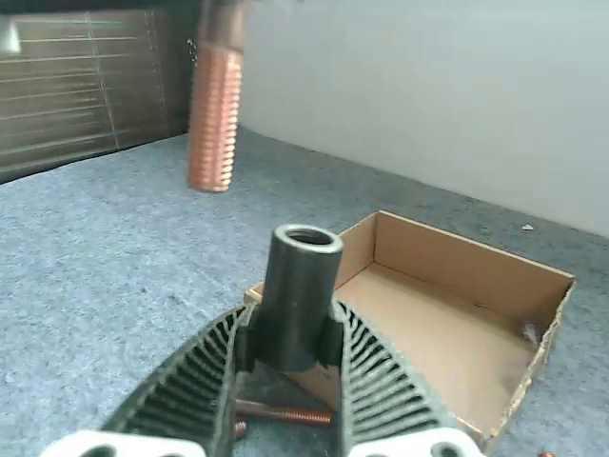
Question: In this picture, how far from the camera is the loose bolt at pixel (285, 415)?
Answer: 9.7 inches.

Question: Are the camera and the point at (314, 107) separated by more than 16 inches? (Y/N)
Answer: Y.

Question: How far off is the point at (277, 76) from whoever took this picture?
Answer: 25.3 inches.

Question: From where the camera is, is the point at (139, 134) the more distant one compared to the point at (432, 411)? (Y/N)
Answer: Y.

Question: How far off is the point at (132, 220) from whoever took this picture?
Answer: 18.3 inches.

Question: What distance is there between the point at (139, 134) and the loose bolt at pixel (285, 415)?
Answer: 22.6 inches.

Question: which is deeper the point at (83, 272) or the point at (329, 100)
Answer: The point at (329, 100).

